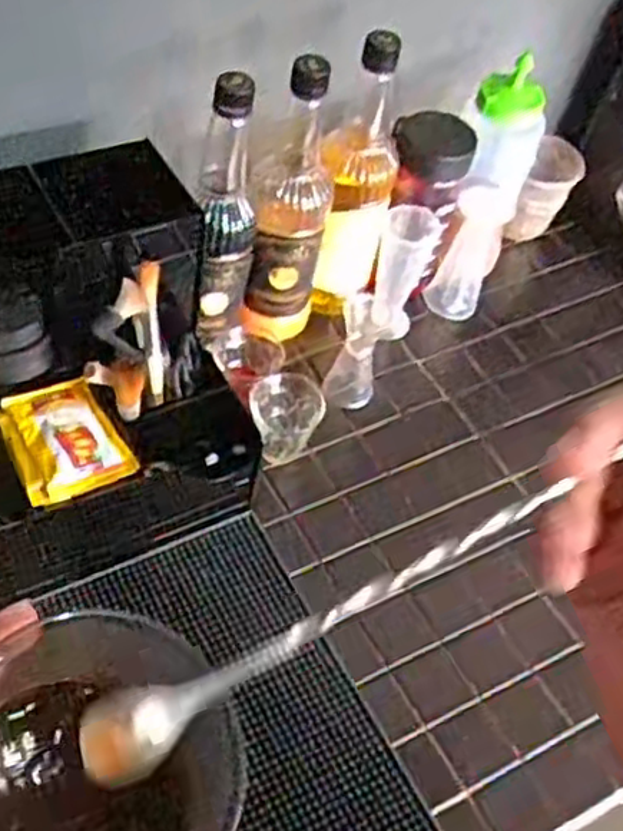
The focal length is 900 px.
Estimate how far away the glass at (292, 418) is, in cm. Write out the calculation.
Edges: (282, 371), (282, 465)
True span ≈ 8.1 cm
Span in pixels = 465 − 371 = 94 px
Depth = focal length × true span ÷ span in pixels = 900 × 8.1 ÷ 94 = 77.6 cm
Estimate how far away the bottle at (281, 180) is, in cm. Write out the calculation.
Edges: (305, 53), (283, 342)
True span ≈ 25.5 cm
Span in pixels = √((305 − 283)² + (342 − 53)²) = 290 px
Depth = focal length × true span ÷ span in pixels = 900 × 25.5 ÷ 290 = 79.1 cm
